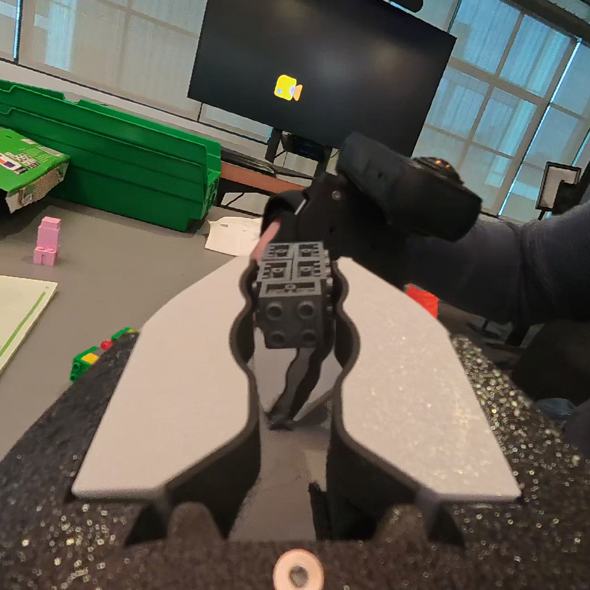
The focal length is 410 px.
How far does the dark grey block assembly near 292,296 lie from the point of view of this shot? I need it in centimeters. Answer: 11
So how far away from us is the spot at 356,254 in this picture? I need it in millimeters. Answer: 253
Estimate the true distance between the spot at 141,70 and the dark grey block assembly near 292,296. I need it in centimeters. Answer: 432
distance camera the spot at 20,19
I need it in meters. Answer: 3.35
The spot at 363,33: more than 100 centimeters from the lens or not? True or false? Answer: True.
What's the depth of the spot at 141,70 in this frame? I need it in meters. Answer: 3.67
